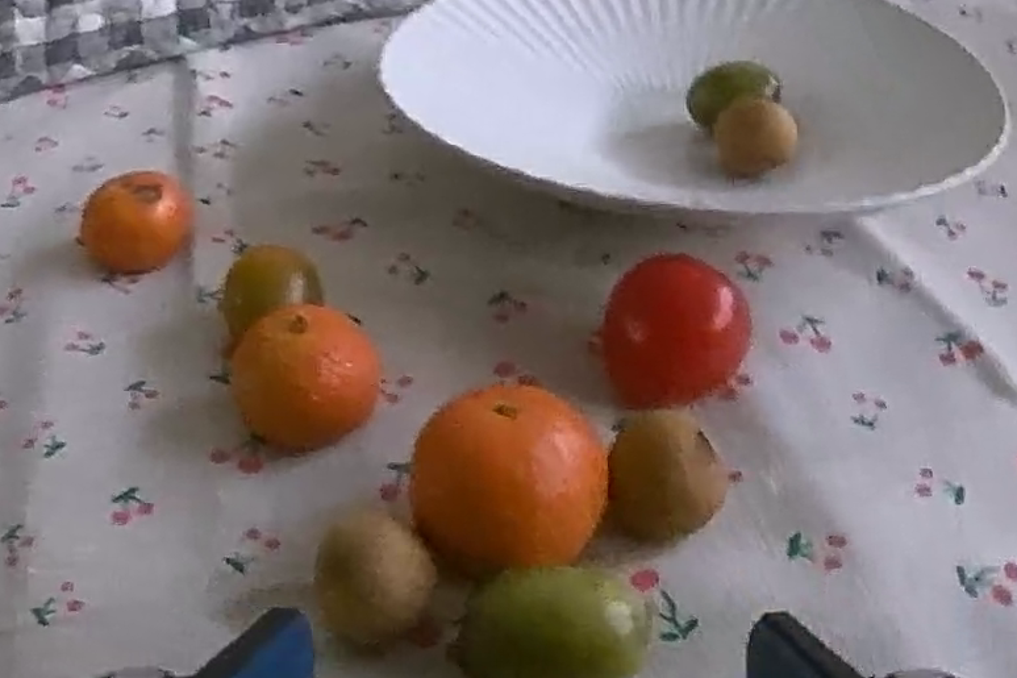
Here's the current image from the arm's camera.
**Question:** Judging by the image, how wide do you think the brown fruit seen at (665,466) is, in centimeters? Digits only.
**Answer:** 2.6

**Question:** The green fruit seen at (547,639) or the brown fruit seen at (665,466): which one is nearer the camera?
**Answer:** green fruit

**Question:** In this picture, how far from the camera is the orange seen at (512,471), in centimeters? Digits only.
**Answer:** 19.5

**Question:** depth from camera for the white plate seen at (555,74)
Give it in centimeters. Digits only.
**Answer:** 36.5

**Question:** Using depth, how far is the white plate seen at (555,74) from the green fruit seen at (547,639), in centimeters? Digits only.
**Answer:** 25.4

